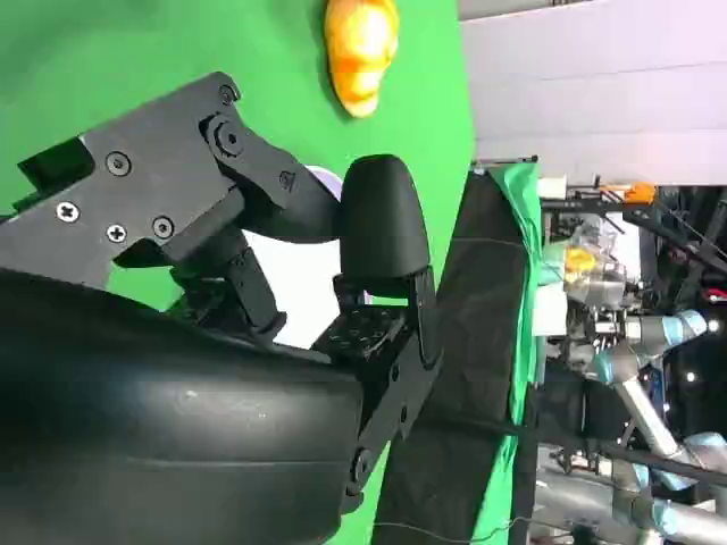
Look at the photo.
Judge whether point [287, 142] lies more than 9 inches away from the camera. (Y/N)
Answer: Y
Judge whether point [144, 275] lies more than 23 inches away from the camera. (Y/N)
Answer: N
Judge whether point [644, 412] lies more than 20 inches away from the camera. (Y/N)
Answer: Y
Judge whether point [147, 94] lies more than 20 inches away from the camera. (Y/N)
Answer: N
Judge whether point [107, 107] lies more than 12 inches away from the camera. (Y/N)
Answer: N
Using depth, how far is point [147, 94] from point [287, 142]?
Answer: Straight line: 130 millimetres.
